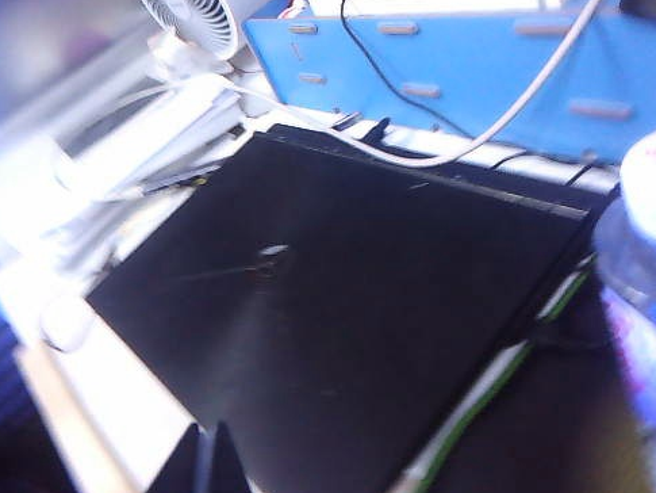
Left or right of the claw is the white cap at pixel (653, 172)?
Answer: Right
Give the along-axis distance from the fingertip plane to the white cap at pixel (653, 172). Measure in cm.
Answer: ~8.1 cm
